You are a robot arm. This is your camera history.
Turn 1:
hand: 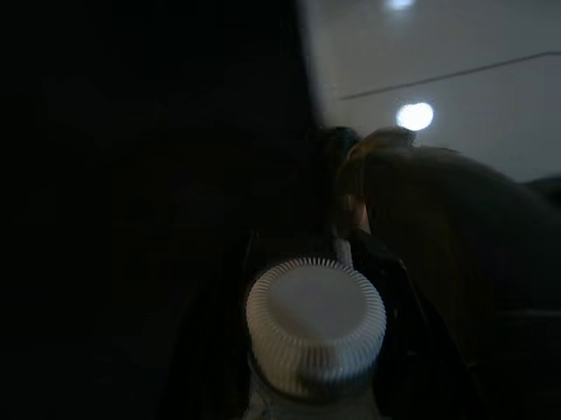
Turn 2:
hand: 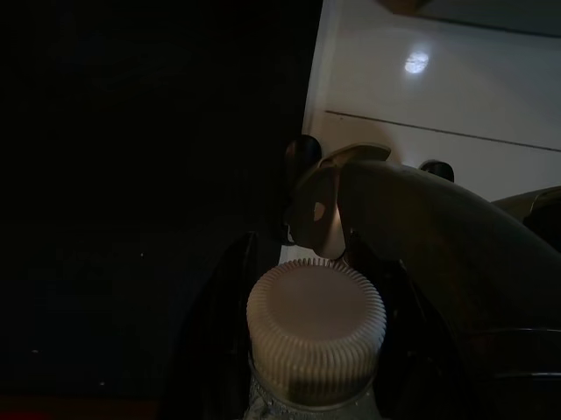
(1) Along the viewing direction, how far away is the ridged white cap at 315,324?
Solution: 6.8 cm.
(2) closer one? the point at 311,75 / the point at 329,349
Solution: The point at 329,349.
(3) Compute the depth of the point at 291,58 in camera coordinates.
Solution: 57.0 cm.
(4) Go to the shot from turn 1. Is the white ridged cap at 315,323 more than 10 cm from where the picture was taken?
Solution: No.
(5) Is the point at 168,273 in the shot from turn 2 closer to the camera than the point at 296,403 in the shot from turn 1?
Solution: No.
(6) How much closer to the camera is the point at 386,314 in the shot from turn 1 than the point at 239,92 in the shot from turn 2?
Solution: 50.3 cm.
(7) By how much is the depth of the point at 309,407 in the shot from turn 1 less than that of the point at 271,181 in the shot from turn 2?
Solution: 55.6 cm.
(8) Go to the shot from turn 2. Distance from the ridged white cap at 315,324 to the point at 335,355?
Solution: 0.7 cm.
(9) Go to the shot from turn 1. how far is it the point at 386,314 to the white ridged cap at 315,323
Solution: 1.9 cm.
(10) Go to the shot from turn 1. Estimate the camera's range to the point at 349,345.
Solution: 6.4 cm.
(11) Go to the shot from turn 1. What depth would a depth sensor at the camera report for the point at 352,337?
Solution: 6.5 cm.
